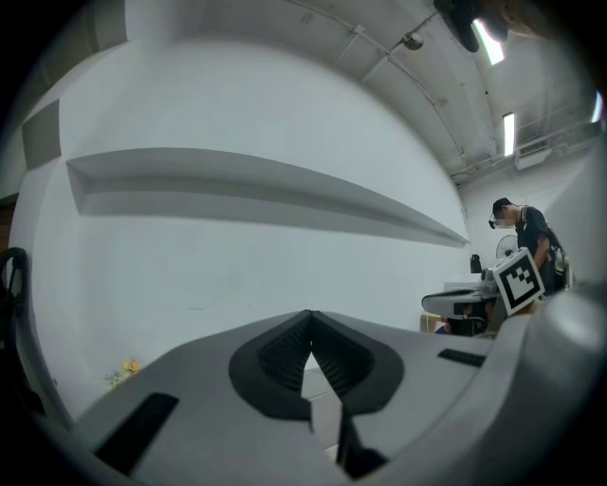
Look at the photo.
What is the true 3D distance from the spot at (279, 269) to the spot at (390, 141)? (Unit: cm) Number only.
109.8
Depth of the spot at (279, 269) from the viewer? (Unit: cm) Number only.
49.5
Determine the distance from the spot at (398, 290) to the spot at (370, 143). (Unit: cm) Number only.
88.6
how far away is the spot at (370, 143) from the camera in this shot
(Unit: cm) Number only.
64.3
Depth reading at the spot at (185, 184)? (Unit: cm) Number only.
38.9
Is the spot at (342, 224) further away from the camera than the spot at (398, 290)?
no
